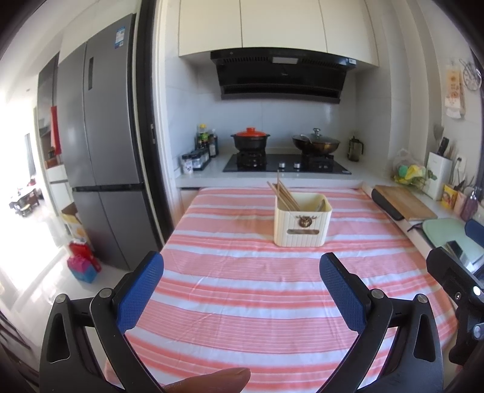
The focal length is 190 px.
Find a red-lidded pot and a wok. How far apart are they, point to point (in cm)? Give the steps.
Red-lidded pot: at (251, 139), depth ~ 107.4 cm
Wok: at (320, 145), depth ~ 98.3 cm
Offset across the image ~ 40.0 cm
Depth offset = 107.4 - 98.3 = 9.1 cm
Total distance = sqrt(offset across the image**2 + depth offset**2) = sqrt(40.0**2 + 9.1**2) = 41.0 cm
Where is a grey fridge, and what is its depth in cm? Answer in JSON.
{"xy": [99, 142], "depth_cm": 84.7}
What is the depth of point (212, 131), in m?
1.342
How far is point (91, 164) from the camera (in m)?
0.915
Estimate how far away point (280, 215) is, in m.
0.499
